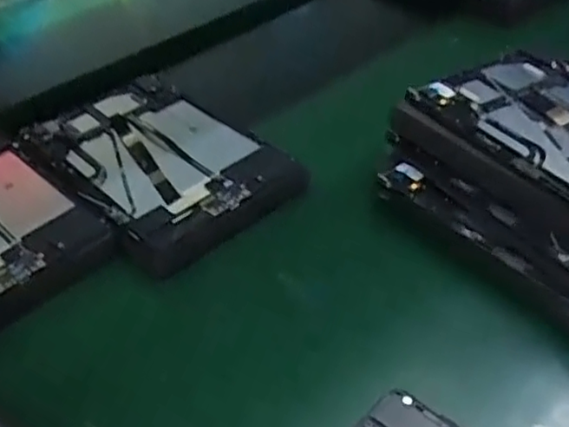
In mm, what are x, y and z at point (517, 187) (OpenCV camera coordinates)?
(156, -17, 411)

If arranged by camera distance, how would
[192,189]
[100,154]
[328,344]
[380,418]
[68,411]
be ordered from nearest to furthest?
[380,418] < [68,411] < [328,344] < [192,189] < [100,154]

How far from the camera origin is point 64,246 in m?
0.470

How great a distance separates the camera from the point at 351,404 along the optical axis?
1.354 feet

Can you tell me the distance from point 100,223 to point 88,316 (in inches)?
3.25

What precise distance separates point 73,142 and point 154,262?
0.181 m

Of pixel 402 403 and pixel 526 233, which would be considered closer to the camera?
pixel 402 403

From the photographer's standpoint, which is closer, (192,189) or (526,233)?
(526,233)

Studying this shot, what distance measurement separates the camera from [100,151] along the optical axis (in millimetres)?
565

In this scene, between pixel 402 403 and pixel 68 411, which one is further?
pixel 68 411

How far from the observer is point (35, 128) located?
0.595 meters

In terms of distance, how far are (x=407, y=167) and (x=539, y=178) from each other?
11.2 centimetres

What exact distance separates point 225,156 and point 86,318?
182 millimetres

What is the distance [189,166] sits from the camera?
53.2 centimetres

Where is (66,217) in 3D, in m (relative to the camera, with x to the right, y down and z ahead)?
(-0.173, 0.003, 0.498)

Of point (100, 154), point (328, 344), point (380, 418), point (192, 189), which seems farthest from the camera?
point (100, 154)

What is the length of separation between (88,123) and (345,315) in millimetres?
324

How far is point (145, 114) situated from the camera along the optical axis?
1.944ft

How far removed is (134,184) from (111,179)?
0.086 feet

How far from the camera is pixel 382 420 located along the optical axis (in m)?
0.333

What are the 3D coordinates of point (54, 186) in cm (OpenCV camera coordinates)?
(-19.5, -2.3, 53.1)

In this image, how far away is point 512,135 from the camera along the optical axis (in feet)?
1.445

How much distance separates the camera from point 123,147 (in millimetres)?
567
